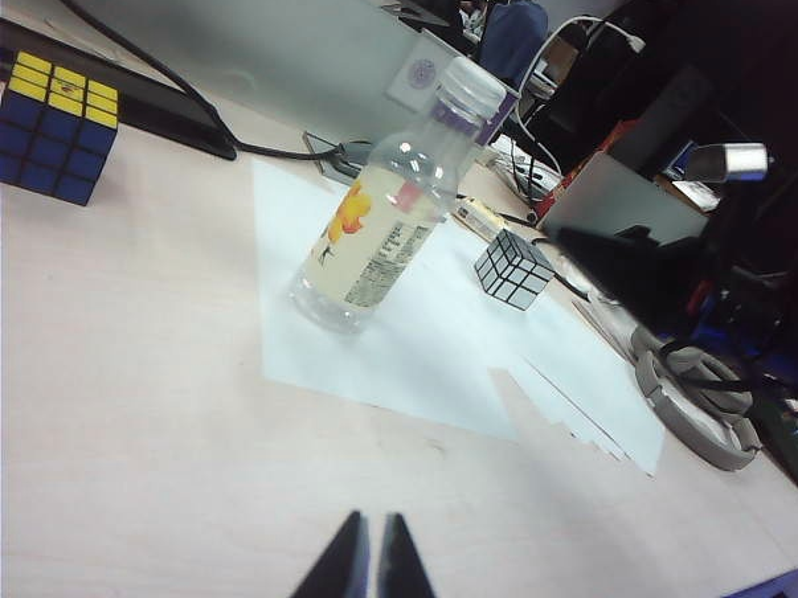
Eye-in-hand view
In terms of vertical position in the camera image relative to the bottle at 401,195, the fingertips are further down.
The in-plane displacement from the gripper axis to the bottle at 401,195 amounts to 1.5cm left and 5.7cm down.
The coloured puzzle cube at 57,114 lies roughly 34.2cm from the fingertips.
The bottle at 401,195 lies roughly 30.2cm from the fingertips.
